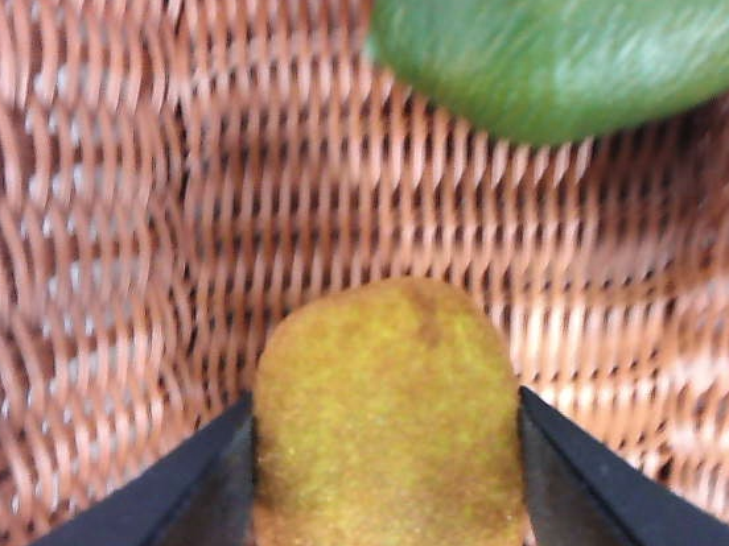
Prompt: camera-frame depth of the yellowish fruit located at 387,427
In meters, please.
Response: 0.103 m.

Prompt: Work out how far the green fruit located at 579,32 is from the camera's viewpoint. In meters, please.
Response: 0.102 m.

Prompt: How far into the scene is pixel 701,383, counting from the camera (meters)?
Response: 0.143 m.

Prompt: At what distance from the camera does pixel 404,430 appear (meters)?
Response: 0.103 m.

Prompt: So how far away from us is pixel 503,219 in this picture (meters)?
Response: 0.157 m.

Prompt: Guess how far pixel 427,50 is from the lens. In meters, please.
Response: 0.115 m.

